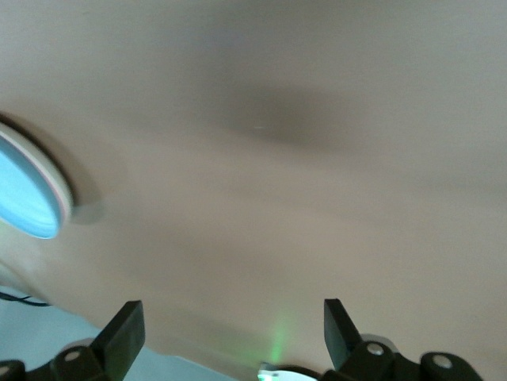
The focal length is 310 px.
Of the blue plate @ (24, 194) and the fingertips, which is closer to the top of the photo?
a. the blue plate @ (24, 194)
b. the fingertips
a
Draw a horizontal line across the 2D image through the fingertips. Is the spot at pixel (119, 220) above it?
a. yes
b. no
a
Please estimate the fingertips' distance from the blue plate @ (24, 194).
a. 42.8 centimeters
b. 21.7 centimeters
a
